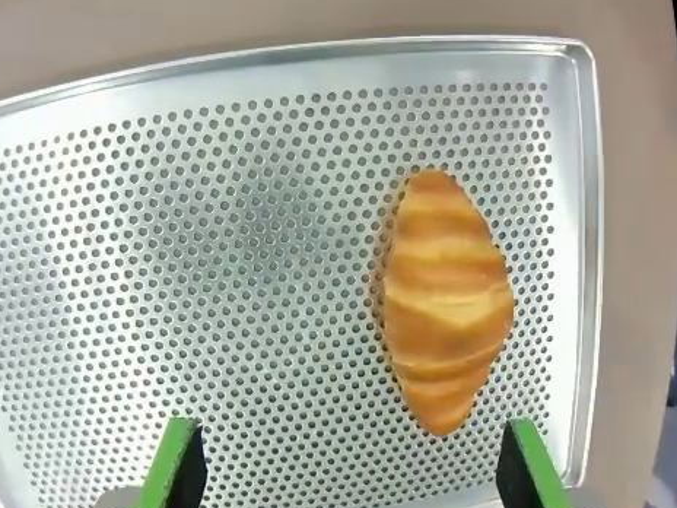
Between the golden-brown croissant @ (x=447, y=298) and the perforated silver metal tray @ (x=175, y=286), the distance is 0.140 m.
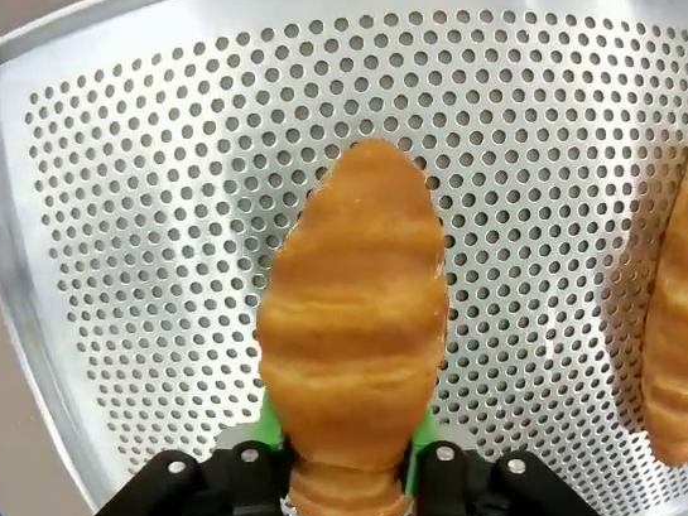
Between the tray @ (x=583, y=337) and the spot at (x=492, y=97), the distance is 0.102 m.
